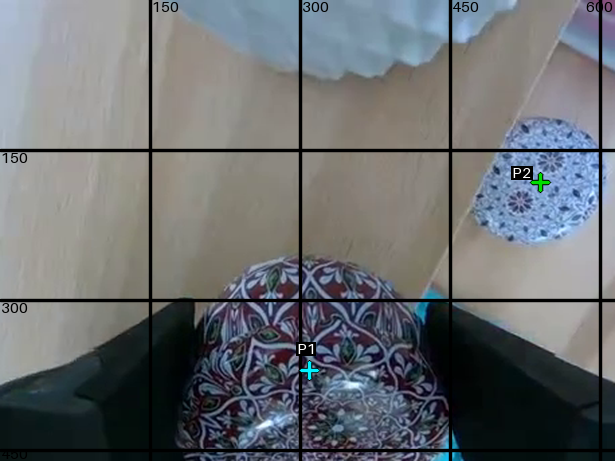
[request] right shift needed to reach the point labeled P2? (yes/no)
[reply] yes
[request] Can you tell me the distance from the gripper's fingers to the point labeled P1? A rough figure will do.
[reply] My estimate: 3 cm.
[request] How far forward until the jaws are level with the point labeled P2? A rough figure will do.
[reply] The point labeled P2 is 12 cm ahead.
